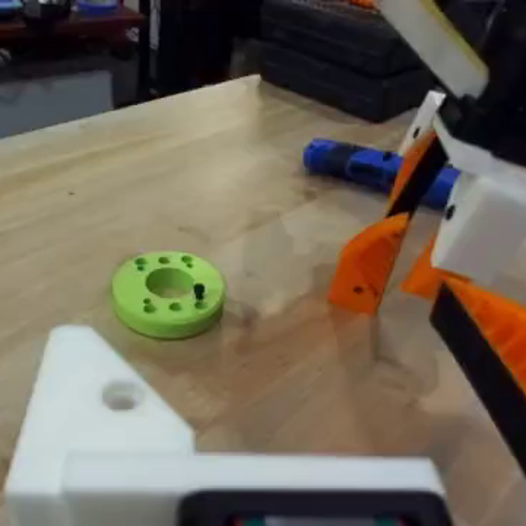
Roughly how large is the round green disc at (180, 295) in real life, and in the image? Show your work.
Actual span ≈ 8.6 cm
Opposite edges: (113, 295), (224, 295)
Span in pixels = 224 - 113 = 111 px
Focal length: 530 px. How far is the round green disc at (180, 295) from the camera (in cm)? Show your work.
Depth = focal length · actual span / span in pixels = 530 · 8.6 / 111 = 41.1 cm
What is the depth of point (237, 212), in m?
0.554
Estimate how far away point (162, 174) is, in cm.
60.4
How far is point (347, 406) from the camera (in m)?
0.363
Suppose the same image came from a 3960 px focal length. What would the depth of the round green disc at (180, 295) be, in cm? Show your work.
Depth = focal length · actual span / span in pixels = 3960 · 8.6 / 111 = 306.8 cm
